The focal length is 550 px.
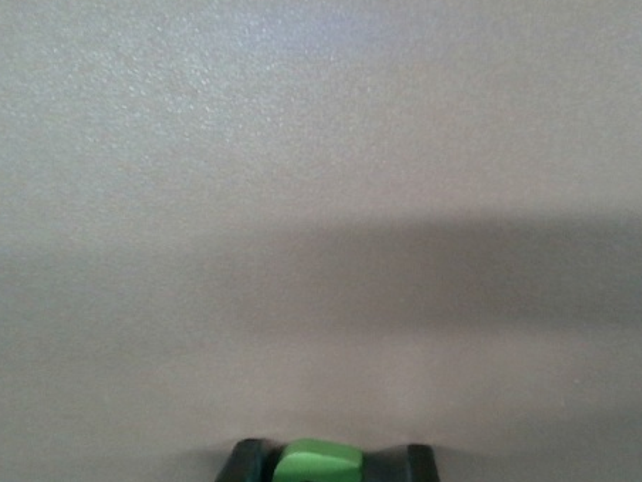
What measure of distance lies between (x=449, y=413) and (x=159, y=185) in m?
0.10

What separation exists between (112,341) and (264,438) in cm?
5.0

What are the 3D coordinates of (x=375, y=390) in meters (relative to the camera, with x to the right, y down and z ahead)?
(0.015, 0.041, 0.149)

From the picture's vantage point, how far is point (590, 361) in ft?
0.46

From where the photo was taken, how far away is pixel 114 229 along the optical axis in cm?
15.3

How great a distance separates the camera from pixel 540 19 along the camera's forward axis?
13.3 centimetres

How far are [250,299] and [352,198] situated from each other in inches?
1.53

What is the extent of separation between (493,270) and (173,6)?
10.5 cm

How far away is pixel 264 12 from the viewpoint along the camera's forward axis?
5.58 inches

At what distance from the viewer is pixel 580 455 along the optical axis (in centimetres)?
14.3

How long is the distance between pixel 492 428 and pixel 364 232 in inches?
2.55

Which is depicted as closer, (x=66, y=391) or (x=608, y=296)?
(x=608, y=296)

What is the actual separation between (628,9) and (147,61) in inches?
4.74

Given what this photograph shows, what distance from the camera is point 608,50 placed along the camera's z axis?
0.13 metres

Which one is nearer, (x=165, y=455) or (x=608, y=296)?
(x=608, y=296)

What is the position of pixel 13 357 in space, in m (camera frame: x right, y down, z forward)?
(-0.087, 0.033, 0.161)

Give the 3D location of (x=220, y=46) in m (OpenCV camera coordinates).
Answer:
(-0.025, -0.049, 0.144)

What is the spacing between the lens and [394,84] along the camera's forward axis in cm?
13.9

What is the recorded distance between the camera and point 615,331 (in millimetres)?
138

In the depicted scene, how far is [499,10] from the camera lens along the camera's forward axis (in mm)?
134
